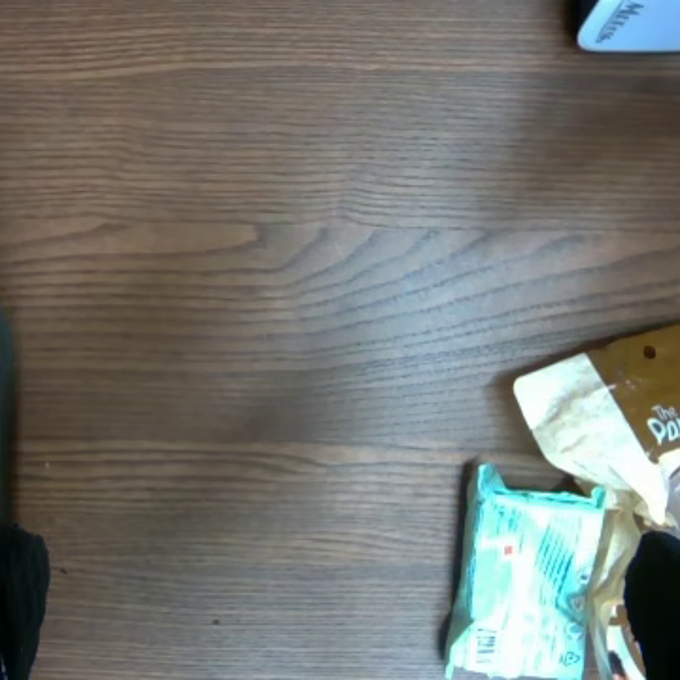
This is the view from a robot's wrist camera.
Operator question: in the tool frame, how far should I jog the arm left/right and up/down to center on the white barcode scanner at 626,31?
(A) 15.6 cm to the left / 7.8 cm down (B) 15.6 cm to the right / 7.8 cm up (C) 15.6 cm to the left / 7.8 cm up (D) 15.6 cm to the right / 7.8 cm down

B

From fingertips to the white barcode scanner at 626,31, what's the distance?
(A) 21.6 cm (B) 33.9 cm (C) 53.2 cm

B

